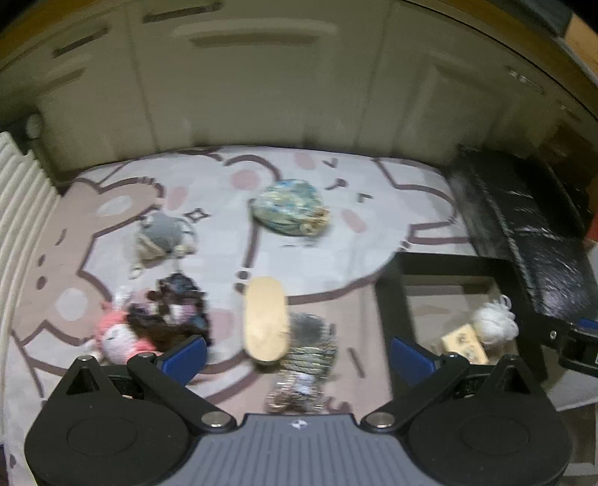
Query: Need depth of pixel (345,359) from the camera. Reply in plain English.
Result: Measured from the camera, pixel (345,359) is 0.289 metres away.
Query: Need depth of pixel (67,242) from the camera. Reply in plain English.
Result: Measured from the camera, pixel (67,242) is 0.327 metres away.
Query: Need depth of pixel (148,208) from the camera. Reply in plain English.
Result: Measured from the camera, pixel (148,208) is 0.365 metres away.
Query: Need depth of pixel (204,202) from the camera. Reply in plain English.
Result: Measured from the camera, pixel (204,202) is 0.377 metres away.
